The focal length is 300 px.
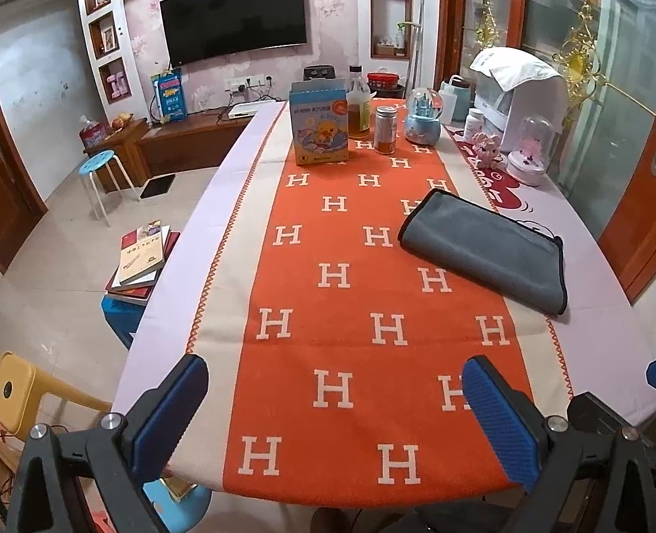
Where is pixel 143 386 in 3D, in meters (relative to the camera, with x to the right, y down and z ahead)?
(-0.249, 0.160, 0.332)

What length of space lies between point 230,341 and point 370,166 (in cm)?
48.0

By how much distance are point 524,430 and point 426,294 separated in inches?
14.37

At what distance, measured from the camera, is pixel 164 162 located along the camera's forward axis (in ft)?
7.053

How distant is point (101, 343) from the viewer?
1.215 m

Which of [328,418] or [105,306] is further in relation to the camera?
[105,306]

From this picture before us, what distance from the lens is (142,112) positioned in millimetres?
2049

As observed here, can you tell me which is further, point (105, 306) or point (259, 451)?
point (105, 306)

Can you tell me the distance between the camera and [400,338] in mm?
374

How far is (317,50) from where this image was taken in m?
1.850

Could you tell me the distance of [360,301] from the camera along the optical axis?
0.415 m

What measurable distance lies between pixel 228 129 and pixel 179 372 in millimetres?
2230

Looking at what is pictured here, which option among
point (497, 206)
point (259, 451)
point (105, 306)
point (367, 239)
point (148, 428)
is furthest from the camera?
point (105, 306)

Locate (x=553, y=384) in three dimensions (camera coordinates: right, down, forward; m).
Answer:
(0.304, 0.157, 0.303)

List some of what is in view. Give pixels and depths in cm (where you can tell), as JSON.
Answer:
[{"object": "bottle", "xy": [358, 110], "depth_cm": 69.9}, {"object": "snow globe", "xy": [424, 117], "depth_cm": 68.5}, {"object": "jar", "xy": [386, 131], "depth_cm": 65.2}, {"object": "grey towel", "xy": [484, 249], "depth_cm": 45.3}, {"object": "blue duck box", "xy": [320, 130], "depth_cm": 61.0}, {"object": "yellow chair", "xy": [32, 394]}]

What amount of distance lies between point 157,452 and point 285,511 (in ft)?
3.377

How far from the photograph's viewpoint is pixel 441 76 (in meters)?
1.448

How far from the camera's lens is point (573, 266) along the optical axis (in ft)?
1.444
